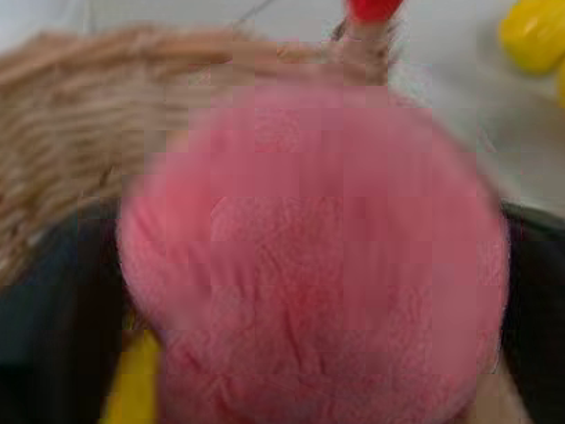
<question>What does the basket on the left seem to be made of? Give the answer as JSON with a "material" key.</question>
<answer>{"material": "wicker"}</answer>
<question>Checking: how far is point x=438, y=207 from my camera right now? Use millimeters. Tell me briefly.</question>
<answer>It's 73 millimetres away.</answer>
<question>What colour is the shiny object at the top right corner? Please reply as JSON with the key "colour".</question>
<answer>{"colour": "yellow"}</answer>
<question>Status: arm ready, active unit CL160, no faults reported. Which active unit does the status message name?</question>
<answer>CL160</answer>
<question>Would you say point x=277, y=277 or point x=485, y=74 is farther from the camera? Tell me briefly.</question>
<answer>Probably point x=485, y=74.</answer>
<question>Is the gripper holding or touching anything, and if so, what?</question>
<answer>A fuzzy pink, rounded object</answer>
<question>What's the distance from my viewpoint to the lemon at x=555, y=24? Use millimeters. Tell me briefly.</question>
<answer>The depth is 292 millimetres.</answer>
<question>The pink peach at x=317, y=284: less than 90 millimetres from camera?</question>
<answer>yep</answer>
